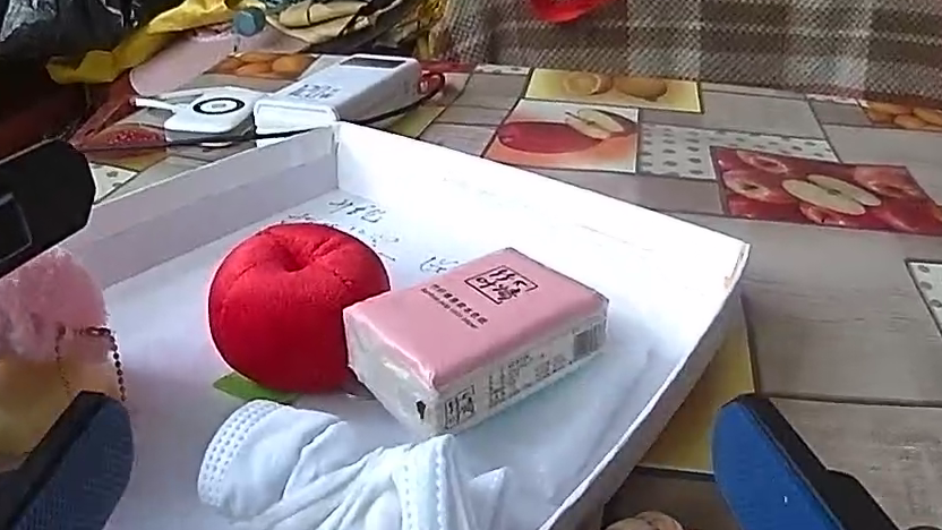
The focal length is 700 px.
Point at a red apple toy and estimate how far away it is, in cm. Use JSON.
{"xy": [298, 306], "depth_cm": 23.3}
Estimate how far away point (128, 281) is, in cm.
32.2
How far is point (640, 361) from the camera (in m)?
0.252
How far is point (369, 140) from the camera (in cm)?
39.7
